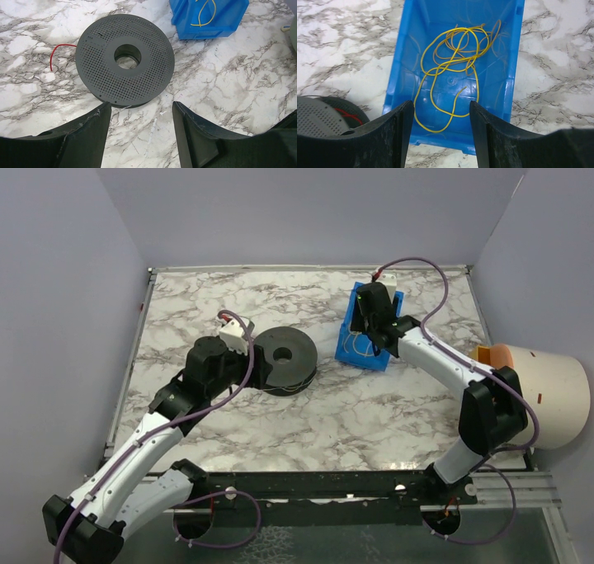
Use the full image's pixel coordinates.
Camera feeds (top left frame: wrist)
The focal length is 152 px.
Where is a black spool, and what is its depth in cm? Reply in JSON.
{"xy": [149, 72], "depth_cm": 30.9}
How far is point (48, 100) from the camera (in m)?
0.32
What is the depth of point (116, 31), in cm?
31.6
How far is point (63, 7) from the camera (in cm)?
37.4
